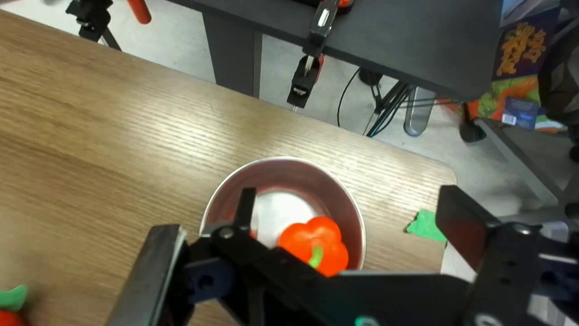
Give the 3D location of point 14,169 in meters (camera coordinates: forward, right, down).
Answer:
(0.283, -0.235, 0.004)

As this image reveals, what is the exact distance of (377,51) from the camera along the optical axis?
1.118ft

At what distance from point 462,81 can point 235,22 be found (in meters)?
0.244

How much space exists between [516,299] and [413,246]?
9.29 inches

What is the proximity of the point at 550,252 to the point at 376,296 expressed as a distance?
7.2 cm

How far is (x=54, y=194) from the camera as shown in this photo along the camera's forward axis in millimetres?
282

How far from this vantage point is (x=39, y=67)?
0.306m

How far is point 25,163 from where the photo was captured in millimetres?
285

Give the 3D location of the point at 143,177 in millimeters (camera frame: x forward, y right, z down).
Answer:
(292, -130, 12)

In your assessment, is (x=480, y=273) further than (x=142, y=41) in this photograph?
No

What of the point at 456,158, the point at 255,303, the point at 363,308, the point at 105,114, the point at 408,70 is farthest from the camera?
the point at 456,158

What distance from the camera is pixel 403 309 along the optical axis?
82 millimetres

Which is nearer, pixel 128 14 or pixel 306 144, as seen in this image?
pixel 306 144

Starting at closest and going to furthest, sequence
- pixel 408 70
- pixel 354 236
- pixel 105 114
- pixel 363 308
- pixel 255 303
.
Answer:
pixel 363 308, pixel 255 303, pixel 354 236, pixel 105 114, pixel 408 70

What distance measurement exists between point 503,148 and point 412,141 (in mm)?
267

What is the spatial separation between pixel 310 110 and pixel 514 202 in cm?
71.6

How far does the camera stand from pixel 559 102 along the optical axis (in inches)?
30.94

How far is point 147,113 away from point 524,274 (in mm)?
301

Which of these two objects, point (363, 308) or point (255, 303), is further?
point (255, 303)

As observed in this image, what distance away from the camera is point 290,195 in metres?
0.304

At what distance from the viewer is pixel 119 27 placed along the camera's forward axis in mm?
1095

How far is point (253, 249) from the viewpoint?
0.104 meters

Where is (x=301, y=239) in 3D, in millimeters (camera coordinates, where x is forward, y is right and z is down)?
(252, 8, 57)
